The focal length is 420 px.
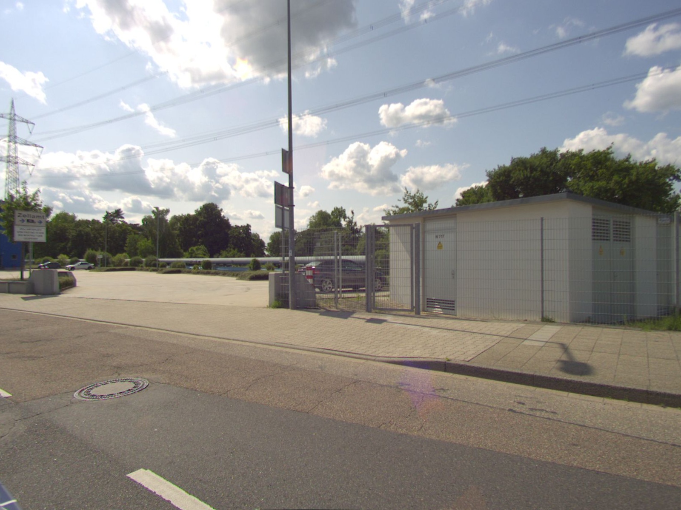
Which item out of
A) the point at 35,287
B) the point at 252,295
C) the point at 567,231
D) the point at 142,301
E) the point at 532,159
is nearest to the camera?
the point at 567,231

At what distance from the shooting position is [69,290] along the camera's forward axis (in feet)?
59.1

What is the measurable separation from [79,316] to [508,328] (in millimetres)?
9890

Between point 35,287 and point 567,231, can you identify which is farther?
point 35,287

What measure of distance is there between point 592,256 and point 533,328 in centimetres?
219

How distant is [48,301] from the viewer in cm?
1326

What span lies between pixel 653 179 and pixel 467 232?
5228 cm

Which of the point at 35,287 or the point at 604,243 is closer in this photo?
the point at 604,243

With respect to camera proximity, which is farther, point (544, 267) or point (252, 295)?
point (252, 295)

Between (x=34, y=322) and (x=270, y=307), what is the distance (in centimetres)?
544

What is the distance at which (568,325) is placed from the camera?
7791 mm

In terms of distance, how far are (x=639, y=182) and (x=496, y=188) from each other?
53.0 ft

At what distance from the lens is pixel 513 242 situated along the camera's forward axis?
10446 mm

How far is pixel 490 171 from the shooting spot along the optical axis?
2415 inches

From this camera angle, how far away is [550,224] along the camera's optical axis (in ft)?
31.9

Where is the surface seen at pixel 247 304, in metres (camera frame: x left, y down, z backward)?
(2.66, 1.35, -11.87)

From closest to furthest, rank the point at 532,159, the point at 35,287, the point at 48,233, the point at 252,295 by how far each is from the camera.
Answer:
the point at 252,295
the point at 35,287
the point at 48,233
the point at 532,159

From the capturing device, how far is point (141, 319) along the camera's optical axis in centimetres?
960

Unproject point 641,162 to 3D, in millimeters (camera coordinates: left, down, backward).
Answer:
(-35915, -10862, -53592)

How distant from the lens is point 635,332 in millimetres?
6926

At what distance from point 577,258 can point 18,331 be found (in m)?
11.7

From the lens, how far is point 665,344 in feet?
19.6

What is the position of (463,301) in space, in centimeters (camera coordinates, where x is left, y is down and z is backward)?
(-324, 119, -1156)
